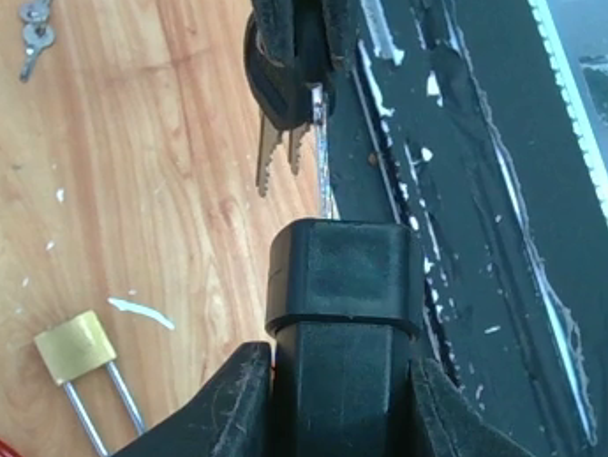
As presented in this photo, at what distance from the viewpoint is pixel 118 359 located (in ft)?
1.200

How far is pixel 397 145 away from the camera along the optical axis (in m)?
0.432

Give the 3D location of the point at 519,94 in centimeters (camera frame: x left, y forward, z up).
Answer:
(-12.8, 45.3, 7.9)

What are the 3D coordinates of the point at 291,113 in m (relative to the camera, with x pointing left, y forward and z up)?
(0.002, 0.159, 0.023)

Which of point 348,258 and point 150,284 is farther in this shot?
point 150,284

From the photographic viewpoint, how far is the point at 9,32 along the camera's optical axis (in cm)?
40.9

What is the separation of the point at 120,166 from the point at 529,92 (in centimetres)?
24.1

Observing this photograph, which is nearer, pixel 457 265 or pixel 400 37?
pixel 457 265

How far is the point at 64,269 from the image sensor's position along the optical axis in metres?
0.375

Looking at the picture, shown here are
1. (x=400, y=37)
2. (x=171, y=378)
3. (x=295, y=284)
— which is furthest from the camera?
(x=400, y=37)

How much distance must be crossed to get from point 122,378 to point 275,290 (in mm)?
259

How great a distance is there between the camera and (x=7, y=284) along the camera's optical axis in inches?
14.48

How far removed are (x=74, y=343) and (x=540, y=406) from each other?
0.782 ft

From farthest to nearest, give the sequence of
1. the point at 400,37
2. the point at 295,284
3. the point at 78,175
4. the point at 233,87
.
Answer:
1. the point at 400,37
2. the point at 233,87
3. the point at 78,175
4. the point at 295,284

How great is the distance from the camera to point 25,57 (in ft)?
1.333

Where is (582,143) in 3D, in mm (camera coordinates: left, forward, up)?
(-166, 450, 50)

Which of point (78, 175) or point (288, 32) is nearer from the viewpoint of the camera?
point (288, 32)

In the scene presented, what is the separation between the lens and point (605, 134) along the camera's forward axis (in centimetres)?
45.5

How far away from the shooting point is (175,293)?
1.249 feet

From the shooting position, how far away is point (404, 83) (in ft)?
1.455

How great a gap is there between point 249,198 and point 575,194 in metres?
0.190

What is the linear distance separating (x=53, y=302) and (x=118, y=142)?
0.293 feet

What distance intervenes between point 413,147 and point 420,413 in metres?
0.332
